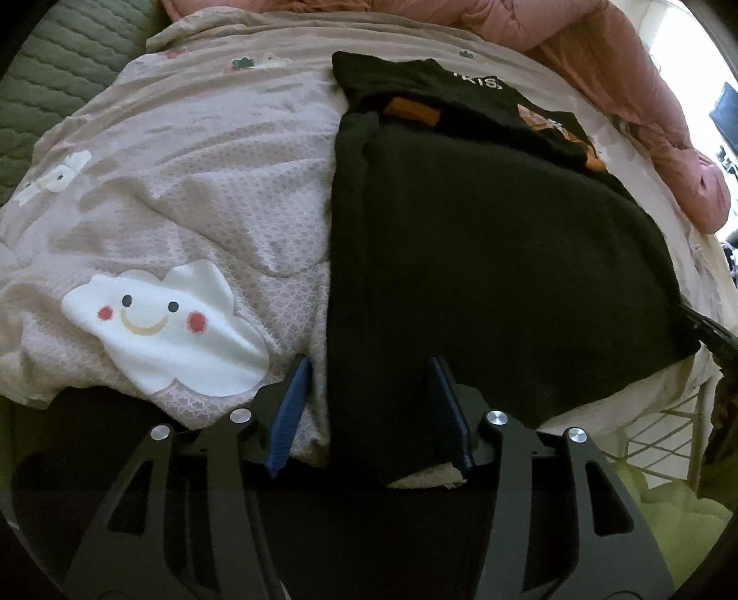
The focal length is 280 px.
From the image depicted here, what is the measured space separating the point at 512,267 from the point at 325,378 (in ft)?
0.383

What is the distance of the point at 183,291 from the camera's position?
0.110m

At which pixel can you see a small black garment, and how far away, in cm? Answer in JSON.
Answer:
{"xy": [485, 258], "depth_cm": 14.4}

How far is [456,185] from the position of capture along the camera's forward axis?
0.162 metres

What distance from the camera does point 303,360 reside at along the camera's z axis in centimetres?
10.4

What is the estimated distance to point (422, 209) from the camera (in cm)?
14.7

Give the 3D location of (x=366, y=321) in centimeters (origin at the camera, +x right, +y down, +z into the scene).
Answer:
(-0.1, 1.1, 11.9)

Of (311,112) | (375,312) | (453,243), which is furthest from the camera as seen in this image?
(311,112)

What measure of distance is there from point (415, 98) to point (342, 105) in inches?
2.87

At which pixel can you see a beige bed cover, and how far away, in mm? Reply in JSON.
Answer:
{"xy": [193, 184], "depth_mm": 130}

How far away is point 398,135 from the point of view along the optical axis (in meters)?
0.181

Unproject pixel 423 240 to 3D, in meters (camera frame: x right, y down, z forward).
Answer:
(0.027, -0.027, 0.139)

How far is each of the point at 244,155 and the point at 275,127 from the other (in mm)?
44

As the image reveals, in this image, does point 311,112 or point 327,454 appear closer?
point 327,454

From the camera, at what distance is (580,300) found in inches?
5.87

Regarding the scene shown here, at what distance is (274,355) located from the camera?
0.347 feet

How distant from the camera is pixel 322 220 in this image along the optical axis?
13.5 centimetres

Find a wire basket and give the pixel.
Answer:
(659, 438)

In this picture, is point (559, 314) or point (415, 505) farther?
point (559, 314)
